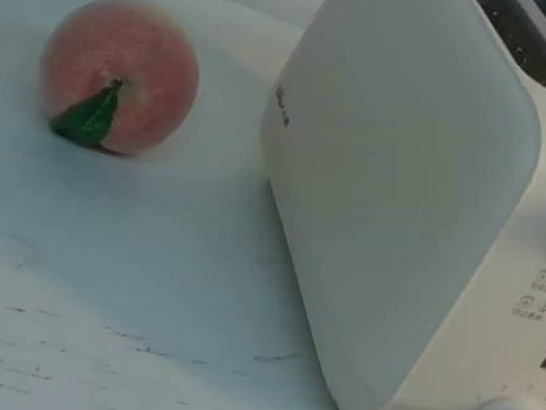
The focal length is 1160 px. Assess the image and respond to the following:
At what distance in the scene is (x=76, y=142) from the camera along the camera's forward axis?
0.56m

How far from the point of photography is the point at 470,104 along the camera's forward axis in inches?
17.62

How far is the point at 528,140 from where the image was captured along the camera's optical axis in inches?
16.31

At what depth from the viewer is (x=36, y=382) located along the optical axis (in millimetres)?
433

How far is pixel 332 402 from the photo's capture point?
51.1 cm

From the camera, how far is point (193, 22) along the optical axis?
0.75 metres

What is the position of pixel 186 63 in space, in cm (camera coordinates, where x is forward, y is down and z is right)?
(55.4, -6.8, -4.1)

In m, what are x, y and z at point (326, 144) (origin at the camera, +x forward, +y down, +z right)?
(0.545, -0.028, 0.025)

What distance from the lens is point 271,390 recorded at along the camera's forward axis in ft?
1.63

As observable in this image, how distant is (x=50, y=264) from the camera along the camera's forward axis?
0.49 metres

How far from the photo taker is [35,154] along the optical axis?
1.789ft

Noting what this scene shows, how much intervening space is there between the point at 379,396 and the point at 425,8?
6.56 inches

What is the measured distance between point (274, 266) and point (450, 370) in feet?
0.46

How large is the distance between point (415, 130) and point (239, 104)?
228 millimetres

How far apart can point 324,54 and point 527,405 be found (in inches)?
8.02

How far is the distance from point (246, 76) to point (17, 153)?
219 mm

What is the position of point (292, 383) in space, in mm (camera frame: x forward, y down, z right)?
(508, 78, 8)

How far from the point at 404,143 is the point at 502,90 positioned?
6.1 centimetres
